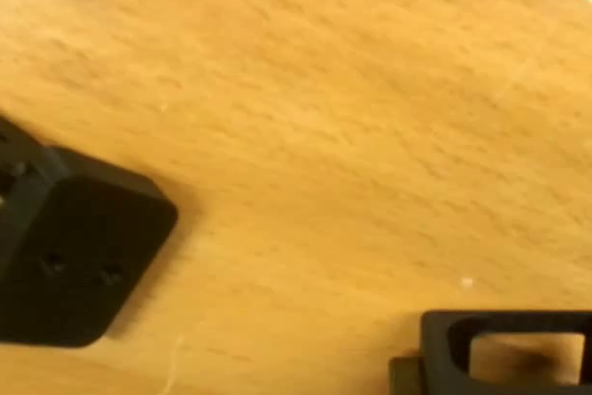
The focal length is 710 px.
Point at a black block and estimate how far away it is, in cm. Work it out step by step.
Position in the image: (87, 216)
Endpoints: (5, 340), (119, 168)
Size in the image = √((119 − 5)² + (340 − 168)²) = 206 px
Real size ≈ 4.1 cm
Depth = focal length × real size / size in the image = 710 × 4.1 / 206 = 14.1 cm
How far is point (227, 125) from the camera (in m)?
0.151
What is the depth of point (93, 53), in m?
0.143
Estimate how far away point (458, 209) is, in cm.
16.3
